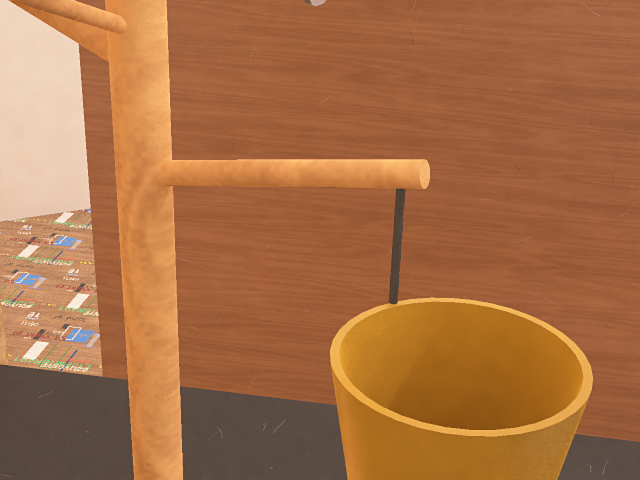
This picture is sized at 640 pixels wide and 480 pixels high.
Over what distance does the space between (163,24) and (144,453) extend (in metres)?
0.182

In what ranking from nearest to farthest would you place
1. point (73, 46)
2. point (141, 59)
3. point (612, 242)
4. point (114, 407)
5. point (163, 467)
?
point (141, 59)
point (163, 467)
point (114, 407)
point (612, 242)
point (73, 46)

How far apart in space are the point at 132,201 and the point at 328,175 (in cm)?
8.2

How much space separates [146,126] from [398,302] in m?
0.112

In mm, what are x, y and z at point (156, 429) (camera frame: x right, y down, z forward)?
(-69, 80, 409)

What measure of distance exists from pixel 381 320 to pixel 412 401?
0.118 feet

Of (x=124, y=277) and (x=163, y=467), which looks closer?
(x=124, y=277)

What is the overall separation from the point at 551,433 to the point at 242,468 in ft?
1.065

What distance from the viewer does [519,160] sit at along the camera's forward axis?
0.779 metres

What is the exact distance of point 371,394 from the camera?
13.45 inches

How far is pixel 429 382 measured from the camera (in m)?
0.353

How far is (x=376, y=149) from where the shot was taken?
795 millimetres

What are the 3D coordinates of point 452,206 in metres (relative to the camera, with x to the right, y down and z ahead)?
(0.110, -0.028, 0.804)

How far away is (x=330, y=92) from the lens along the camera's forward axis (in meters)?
0.782

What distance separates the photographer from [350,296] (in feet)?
2.802

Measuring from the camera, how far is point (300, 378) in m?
0.897

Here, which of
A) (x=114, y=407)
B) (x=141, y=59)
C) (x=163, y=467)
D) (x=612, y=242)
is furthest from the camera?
(x=612, y=242)

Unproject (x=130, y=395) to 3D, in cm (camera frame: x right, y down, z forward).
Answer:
(-7.9, 6.5, 40.8)

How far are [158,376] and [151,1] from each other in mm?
152

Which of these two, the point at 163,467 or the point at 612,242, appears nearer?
the point at 163,467

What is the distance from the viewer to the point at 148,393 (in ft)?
1.316

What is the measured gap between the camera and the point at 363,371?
0.336 m
